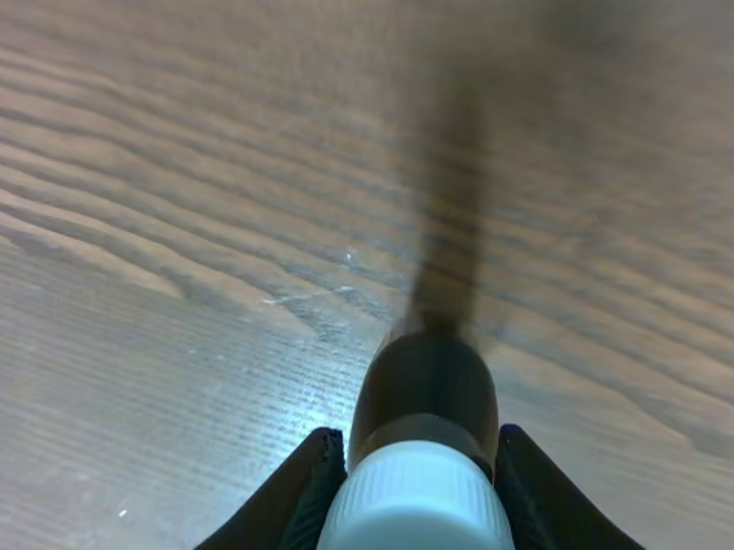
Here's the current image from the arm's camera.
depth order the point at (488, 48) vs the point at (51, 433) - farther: The point at (51, 433)
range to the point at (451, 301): 203 millimeters
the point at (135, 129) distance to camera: 216 millimeters
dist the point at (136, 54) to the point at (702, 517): 306 millimeters
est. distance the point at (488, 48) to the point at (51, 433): 251 millimeters
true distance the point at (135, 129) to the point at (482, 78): 146 millimeters
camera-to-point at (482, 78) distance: 195 millimeters
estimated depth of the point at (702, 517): 195 millimeters
